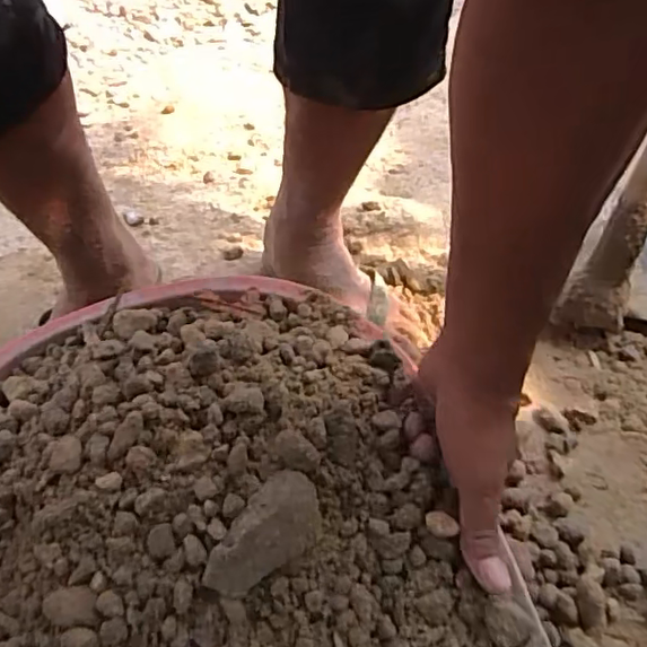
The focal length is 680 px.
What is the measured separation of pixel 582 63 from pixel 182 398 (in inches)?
12.27

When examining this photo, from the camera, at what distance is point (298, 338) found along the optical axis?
520 millimetres

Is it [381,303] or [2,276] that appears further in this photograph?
[2,276]

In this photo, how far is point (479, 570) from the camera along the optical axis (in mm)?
423

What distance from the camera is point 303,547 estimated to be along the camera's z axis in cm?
41.9

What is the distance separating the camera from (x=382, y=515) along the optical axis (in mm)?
445

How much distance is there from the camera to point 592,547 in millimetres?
541

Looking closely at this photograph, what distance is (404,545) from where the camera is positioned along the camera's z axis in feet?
1.408

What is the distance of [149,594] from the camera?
0.401m

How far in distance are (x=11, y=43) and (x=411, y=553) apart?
1.400ft

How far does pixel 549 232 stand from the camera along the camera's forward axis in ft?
1.187

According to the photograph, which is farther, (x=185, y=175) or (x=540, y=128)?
(x=185, y=175)

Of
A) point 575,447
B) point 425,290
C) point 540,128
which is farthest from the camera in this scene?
point 425,290

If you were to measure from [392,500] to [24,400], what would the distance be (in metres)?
0.280

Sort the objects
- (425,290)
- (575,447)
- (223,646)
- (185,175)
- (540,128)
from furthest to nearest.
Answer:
(185,175)
(425,290)
(575,447)
(223,646)
(540,128)

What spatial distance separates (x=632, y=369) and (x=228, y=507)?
17.59 inches

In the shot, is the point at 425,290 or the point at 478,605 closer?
the point at 478,605

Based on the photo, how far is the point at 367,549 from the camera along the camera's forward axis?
1.414ft

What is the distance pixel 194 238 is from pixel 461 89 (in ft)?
1.711

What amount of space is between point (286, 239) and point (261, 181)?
26.1 centimetres

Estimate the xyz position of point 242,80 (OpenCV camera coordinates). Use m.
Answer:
(-0.137, -0.399, 1.084)

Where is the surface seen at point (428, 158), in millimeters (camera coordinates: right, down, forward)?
(141, -232, 949)

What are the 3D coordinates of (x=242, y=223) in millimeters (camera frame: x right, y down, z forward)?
(-106, -128, 842)
